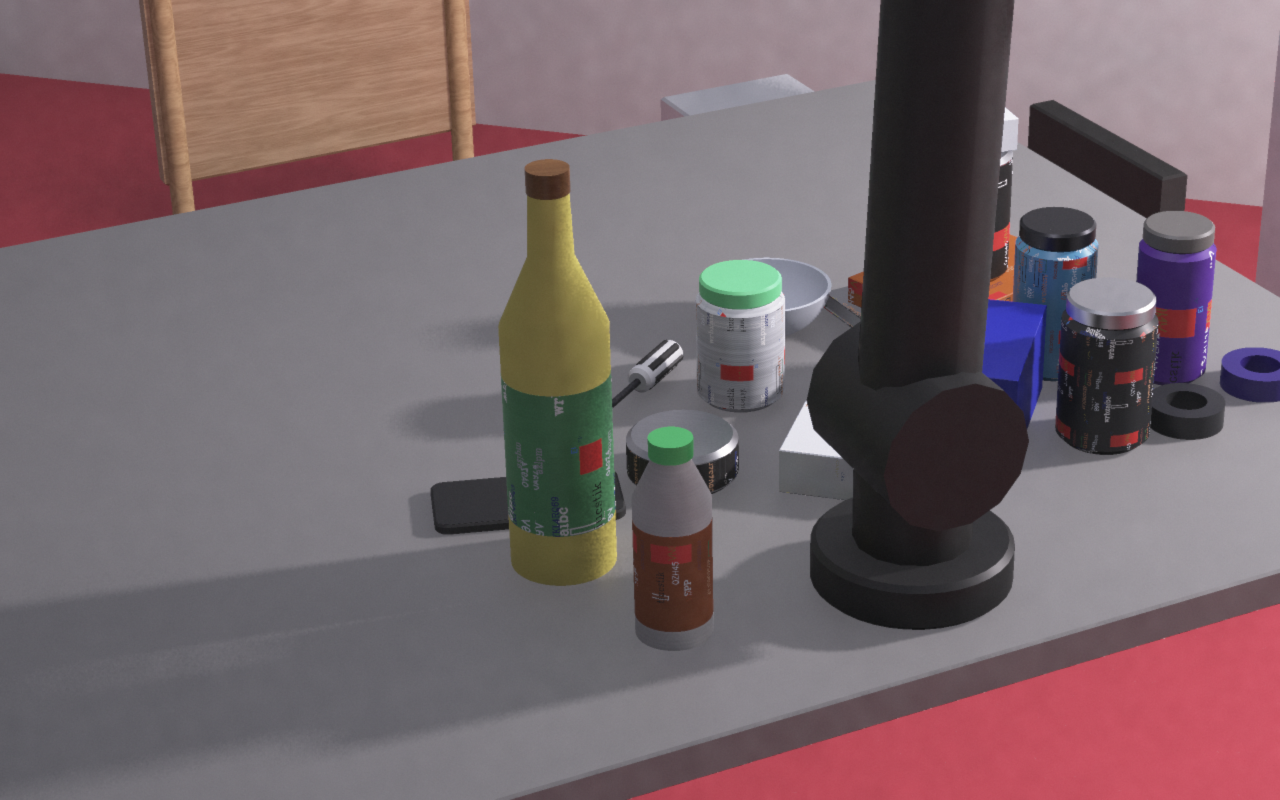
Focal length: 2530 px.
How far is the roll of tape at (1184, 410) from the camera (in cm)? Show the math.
Physical size ≈ 5.4 cm
Edges: (1152, 408), (1223, 414)
Size in the image = √((1223 − 1152)² + (414 − 408)²) = 71 px
Distance from the camera = focal length × physical size / size in the image = 2530 × 5.4 / 71 = 192.4 cm
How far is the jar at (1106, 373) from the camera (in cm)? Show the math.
Physical size ≈ 13.4 cm
Edges: (1101, 454), (1112, 278)
Size in the image = √((1112 − 1101)² + (454 − 278)²) = 176 px
Distance from the camera = focal length × physical size / size in the image = 2530 × 13.4 / 176 = 192.6 cm
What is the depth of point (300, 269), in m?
2.271
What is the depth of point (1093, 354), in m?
1.888
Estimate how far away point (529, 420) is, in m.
1.722
